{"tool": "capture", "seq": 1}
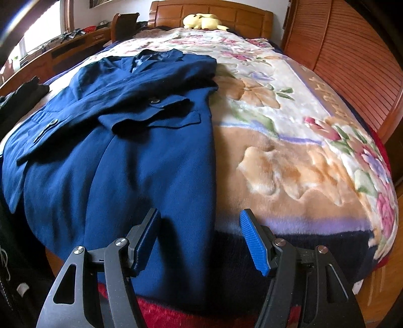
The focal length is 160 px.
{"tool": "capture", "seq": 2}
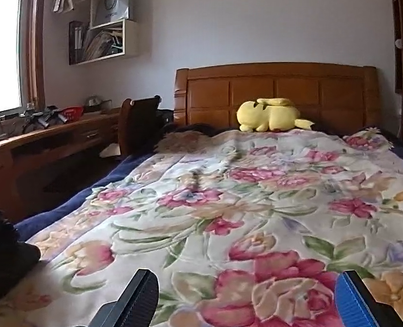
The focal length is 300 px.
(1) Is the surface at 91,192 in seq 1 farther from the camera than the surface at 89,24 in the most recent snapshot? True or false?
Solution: False.
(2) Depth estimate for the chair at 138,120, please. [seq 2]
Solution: Approximately 151.9cm.
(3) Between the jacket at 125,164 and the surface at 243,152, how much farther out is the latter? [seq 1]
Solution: Approximately 2.9cm.
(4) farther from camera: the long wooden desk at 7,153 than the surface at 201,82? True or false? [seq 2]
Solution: False.
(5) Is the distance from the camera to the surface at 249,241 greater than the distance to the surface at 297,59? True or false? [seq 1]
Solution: False.
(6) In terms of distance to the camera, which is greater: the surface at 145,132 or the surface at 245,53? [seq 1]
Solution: The surface at 245,53.
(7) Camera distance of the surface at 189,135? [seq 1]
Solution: Approximately 15.8cm.
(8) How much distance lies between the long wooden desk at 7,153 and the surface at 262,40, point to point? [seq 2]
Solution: Approximately 171.1cm.
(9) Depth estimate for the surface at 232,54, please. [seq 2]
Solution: Approximately 206.4cm.
